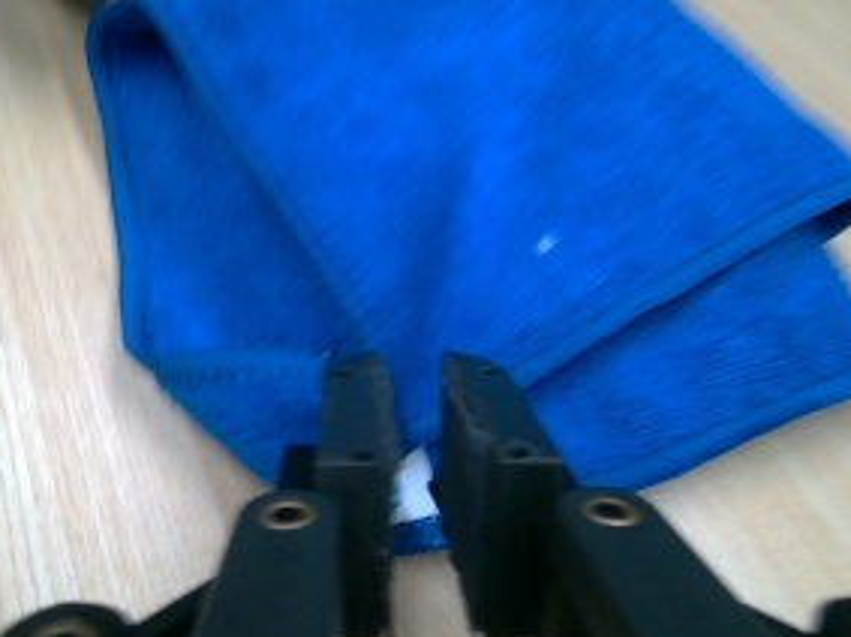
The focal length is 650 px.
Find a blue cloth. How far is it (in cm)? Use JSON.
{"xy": [509, 181], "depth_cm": 14.2}
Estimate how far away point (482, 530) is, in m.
0.076
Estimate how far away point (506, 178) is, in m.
0.143
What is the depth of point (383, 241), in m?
0.136
